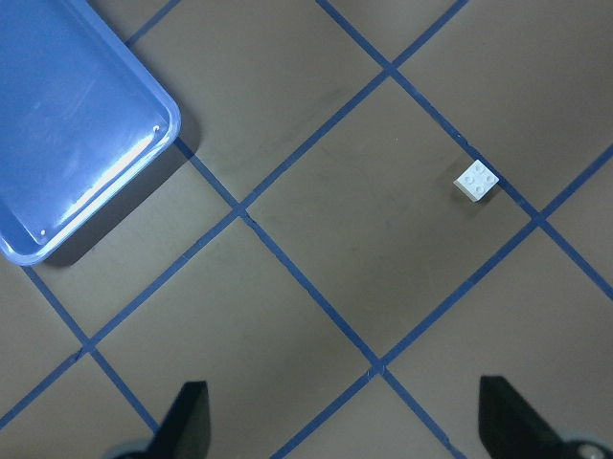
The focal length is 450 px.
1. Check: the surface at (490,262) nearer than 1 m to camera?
Yes
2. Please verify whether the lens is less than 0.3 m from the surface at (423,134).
No
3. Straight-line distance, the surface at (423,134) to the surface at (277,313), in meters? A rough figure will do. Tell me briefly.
It's about 0.26 m.
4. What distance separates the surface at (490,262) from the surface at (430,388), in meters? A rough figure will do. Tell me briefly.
That's roughly 0.15 m.
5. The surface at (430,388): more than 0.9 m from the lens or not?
No
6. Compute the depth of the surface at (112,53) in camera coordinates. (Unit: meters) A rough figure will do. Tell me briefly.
0.52 m, roughly.
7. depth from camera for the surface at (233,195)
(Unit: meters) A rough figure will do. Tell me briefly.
0.52 m, roughly.
